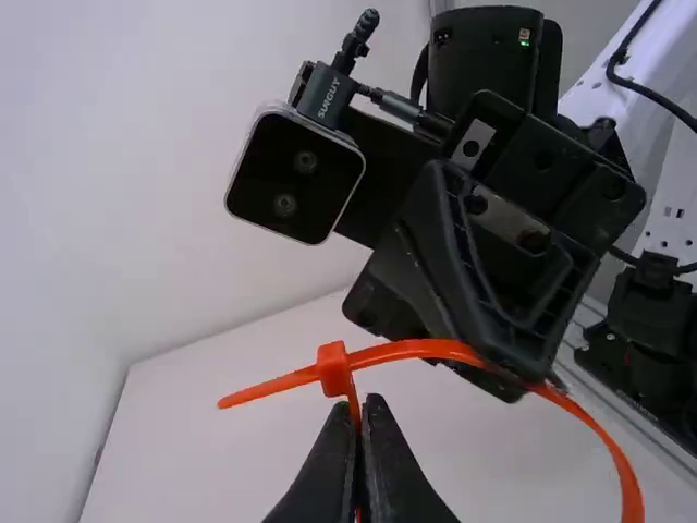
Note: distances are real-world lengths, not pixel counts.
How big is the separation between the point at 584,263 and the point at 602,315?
567mm

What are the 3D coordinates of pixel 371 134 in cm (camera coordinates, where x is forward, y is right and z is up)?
(16.4, 0.5, 5.1)

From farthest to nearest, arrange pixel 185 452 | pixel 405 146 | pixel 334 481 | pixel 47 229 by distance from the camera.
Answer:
1. pixel 47 229
2. pixel 185 452
3. pixel 405 146
4. pixel 334 481

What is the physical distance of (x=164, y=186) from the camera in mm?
777

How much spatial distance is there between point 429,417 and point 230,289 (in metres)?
0.511

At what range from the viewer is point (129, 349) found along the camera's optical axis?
2.899 feet

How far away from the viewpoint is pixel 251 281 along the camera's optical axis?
89.8 cm

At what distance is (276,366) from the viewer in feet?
2.489

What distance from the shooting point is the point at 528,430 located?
0.513m

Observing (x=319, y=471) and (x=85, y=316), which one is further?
(x=85, y=316)

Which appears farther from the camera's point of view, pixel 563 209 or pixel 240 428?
pixel 240 428

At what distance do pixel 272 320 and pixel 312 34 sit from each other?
56.1 cm

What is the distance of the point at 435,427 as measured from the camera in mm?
554

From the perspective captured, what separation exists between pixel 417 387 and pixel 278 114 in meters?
0.547

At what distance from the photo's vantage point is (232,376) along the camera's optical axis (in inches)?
30.06

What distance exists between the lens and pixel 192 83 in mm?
725

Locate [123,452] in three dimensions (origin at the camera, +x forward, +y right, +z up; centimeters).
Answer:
(65.5, -36.5, -29.1)
